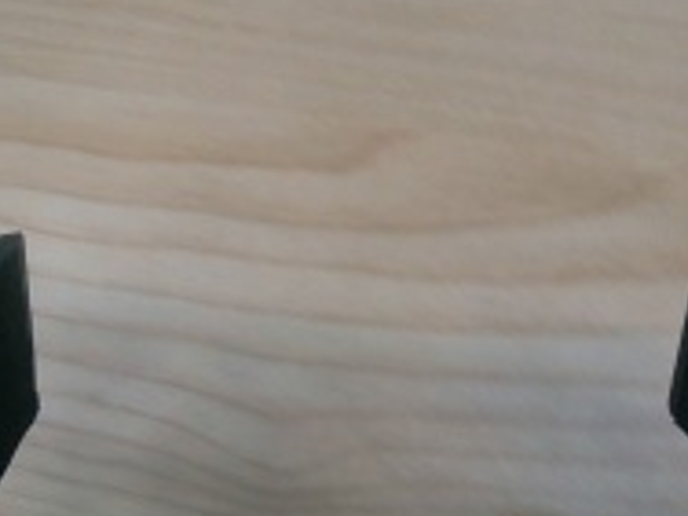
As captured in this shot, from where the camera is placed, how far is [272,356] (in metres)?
0.136

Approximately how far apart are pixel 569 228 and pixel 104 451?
3.67 inches

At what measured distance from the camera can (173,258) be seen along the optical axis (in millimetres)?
147

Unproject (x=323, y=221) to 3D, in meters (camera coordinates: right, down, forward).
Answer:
(-0.004, -0.007, 0.153)

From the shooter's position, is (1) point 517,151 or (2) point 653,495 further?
(1) point 517,151

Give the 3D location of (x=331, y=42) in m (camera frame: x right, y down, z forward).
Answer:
(-0.003, -0.049, 0.182)

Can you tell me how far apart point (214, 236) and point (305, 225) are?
0.057ft

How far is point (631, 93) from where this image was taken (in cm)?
17.6

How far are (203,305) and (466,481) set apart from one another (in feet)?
0.175

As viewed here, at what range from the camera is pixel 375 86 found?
17.4 cm

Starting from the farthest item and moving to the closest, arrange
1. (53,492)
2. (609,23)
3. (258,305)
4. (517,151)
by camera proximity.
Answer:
(609,23)
(517,151)
(258,305)
(53,492)

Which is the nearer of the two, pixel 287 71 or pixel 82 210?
pixel 82 210

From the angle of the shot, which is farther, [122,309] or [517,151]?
[517,151]

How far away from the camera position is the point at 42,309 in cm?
13.9

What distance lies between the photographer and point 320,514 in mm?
122

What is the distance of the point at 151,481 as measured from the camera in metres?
0.123

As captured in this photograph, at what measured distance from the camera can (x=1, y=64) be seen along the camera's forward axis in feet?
0.570

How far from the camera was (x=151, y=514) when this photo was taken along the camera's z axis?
120 mm

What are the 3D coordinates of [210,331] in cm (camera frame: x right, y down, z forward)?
(-2.4, 1.3, 13.8)

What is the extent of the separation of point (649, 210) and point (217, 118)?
88mm

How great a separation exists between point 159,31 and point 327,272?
0.254 feet

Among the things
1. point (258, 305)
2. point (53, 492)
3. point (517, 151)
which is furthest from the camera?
point (517, 151)

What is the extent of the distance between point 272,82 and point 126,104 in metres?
0.032
